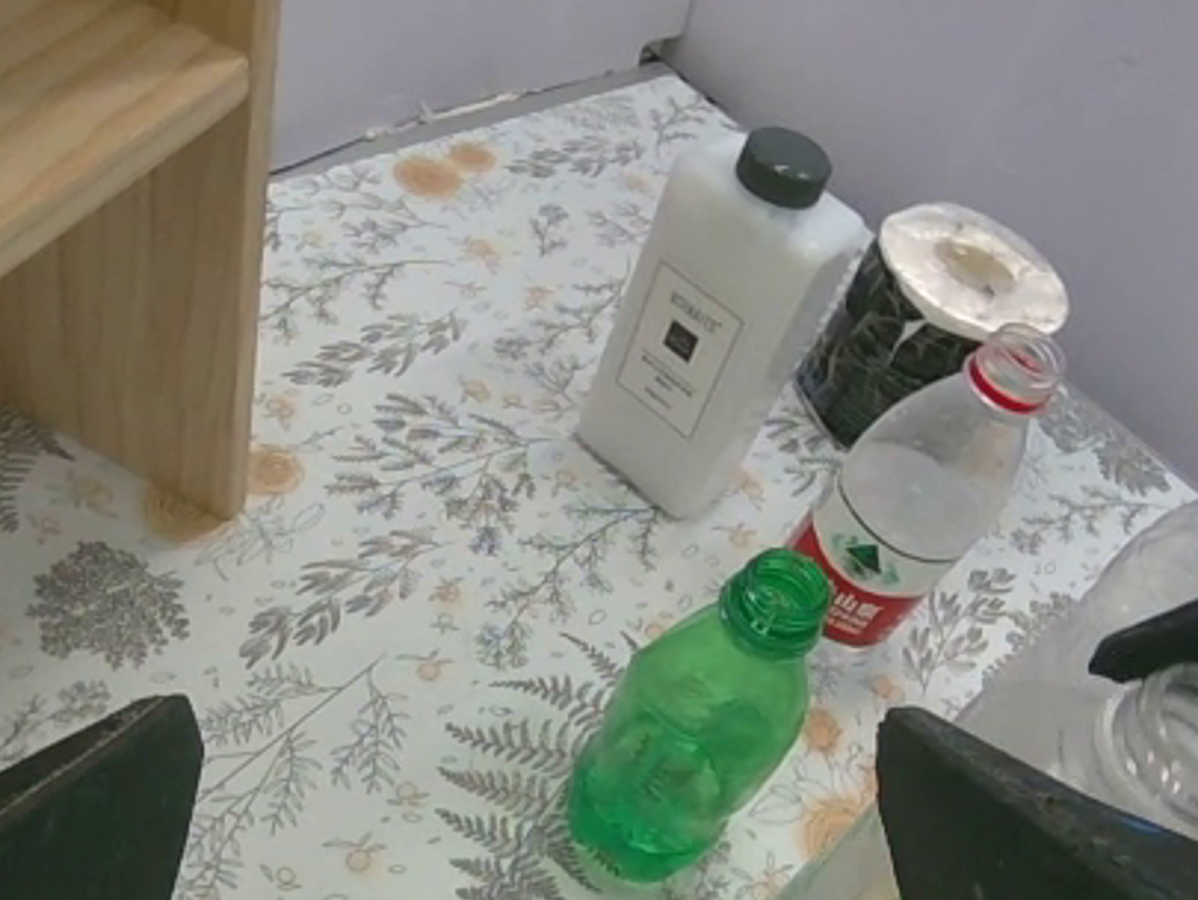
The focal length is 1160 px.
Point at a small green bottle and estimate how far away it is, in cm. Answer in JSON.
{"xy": [708, 706], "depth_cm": 35.7}
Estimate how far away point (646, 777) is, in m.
0.38
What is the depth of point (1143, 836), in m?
0.10
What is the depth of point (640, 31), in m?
0.84
